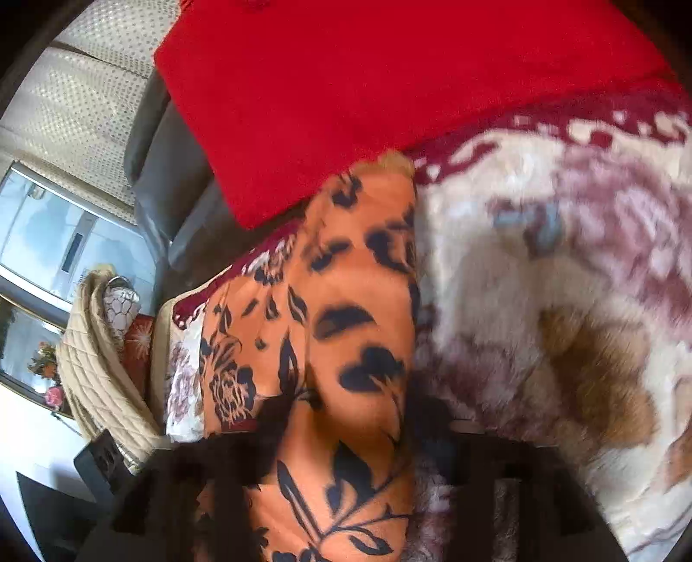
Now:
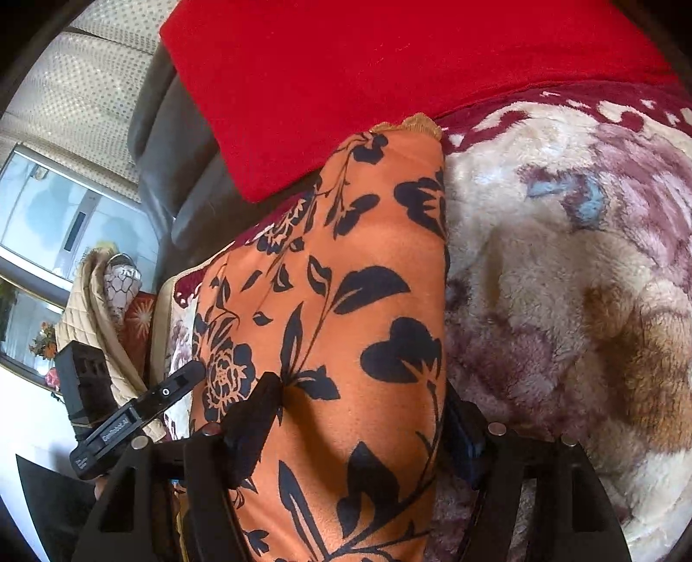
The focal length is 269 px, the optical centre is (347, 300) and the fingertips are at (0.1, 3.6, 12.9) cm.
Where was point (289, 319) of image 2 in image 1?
[281, 344]
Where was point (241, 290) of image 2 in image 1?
[241, 317]
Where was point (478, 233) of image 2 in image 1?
[450, 261]
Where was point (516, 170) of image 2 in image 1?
[485, 202]
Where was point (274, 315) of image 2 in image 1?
[270, 341]
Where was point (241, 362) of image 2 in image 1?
[243, 381]
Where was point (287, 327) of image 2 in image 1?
[282, 351]
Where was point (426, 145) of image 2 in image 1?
[397, 185]
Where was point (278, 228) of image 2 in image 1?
[272, 262]
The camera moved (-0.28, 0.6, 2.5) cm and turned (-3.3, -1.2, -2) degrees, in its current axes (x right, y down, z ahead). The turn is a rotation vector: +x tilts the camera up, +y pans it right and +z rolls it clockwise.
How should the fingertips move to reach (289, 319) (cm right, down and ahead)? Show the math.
Match in image 1: (281, 344)
Lens distortion: small
Without the rotation = (281, 344) rotated by (3.3, 1.2, 2) degrees = (286, 326)
Shift in y = 326 - 319 = 7 px, too small to triangulate
Depth ≈ 12.4 cm
Right of the camera = (x - centre x) * depth / focal length = (289 - 347) * 12.4 / 269 = -2.7 cm
Down from the camera = (y - centre y) * depth / focal length = (319 - 300) * 12.4 / 269 = 0.9 cm
Offset = (right, down, depth) - fingertips = (-2.7, 0.9, 12.4) - (0.1, 3.6, 12.9) = (-2.8, -2.7, -0.5) cm
Between the fingers? no
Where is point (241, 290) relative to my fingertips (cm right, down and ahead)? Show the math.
Match in image 1: (241, 317)
Lens distortion: too large to triangulate
Depth ≈ 18.4 cm
Right of the camera ≈ -7.6 cm
Down from the camera ≈ -0.7 cm
Offset = (right, down, depth) - fingertips = (-7.6, -0.7, 18.4) - (0.1, 3.6, 12.9) = (-7.7, -4.3, 5.5) cm
Between the fingers? no
